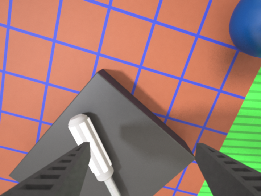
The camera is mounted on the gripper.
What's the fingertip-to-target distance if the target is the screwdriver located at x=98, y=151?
Close to 44 millimetres.
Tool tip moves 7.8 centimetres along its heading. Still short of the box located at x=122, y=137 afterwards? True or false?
false
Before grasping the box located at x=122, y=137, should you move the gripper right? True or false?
false
